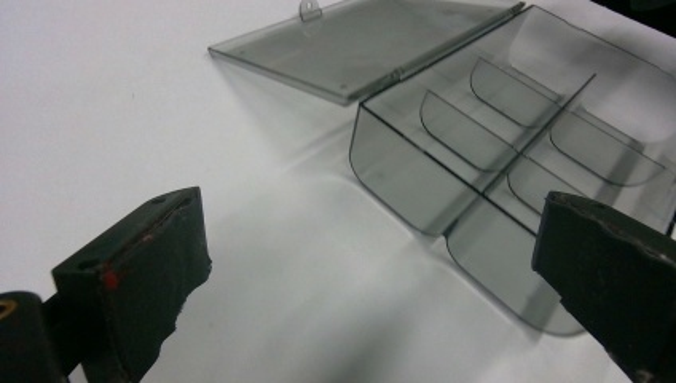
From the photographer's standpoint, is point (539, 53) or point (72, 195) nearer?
point (72, 195)

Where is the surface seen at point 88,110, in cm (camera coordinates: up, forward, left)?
(4.3, 18.4, 13.4)

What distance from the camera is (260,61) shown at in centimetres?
22.9

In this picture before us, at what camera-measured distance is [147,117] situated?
18.7cm

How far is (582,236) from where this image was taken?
76 millimetres

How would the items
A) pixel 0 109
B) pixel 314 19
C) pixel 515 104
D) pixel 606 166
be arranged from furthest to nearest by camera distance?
pixel 314 19 → pixel 515 104 → pixel 606 166 → pixel 0 109

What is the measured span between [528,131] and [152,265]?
0.228m

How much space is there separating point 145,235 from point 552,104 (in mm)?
268

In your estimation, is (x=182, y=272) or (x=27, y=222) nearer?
(x=182, y=272)

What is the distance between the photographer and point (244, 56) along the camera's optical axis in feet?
0.754

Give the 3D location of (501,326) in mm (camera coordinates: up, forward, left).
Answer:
(-57, 146, -69)

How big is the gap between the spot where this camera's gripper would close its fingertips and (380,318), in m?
0.053

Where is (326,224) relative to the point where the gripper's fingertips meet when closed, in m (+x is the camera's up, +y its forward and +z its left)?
(-0.008, 0.050, 0.015)

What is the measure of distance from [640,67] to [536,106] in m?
0.066

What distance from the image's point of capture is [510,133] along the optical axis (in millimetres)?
219

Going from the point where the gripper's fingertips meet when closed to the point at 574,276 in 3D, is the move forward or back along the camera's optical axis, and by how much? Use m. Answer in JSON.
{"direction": "back", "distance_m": 0.035}

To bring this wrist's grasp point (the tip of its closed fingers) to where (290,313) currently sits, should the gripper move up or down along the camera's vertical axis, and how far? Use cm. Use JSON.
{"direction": "down", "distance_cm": 4.1}

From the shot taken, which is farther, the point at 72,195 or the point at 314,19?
the point at 314,19

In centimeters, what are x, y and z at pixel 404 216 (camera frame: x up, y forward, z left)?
(-1.2, 17.1, -3.3)

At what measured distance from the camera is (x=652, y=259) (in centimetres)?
6.2

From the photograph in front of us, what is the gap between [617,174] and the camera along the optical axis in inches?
8.30

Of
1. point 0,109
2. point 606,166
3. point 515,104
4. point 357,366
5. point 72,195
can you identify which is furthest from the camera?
point 515,104

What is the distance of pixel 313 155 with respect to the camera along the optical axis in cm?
18.7

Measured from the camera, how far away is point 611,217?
74 millimetres

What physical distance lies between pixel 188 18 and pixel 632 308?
0.286 metres

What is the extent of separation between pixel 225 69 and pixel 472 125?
0.528 ft

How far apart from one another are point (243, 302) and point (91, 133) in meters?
0.121
